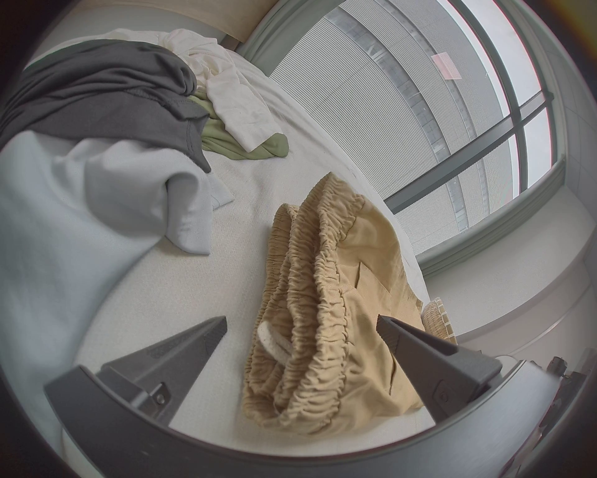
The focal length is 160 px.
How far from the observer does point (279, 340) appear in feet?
0.237

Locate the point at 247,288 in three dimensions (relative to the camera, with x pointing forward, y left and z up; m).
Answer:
(0.106, 0.035, -0.034)

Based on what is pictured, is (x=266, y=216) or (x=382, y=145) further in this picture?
(x=382, y=145)

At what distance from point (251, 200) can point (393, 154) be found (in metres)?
1.307

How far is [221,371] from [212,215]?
0.336ft

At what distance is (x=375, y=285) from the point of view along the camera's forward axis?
16.6cm

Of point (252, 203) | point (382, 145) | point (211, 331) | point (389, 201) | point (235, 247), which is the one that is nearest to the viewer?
point (211, 331)

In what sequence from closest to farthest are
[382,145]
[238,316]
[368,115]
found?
[238,316]
[368,115]
[382,145]

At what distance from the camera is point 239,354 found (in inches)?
3.11

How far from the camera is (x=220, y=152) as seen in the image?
0.475ft

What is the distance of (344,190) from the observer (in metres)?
0.103

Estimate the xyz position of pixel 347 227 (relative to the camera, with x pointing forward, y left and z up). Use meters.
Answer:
(0.106, -0.033, 0.008)

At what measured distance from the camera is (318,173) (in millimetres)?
306

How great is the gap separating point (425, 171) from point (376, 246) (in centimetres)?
146.9

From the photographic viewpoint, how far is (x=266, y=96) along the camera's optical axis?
355 millimetres

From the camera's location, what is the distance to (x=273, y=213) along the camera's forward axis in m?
0.158

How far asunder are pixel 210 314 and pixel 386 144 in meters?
1.348

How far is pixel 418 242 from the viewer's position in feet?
4.590

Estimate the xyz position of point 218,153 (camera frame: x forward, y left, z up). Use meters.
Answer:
(0.144, 0.083, 0.089)

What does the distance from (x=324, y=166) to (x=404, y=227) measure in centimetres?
133.7

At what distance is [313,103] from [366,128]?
0.401 metres

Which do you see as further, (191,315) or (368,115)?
(368,115)
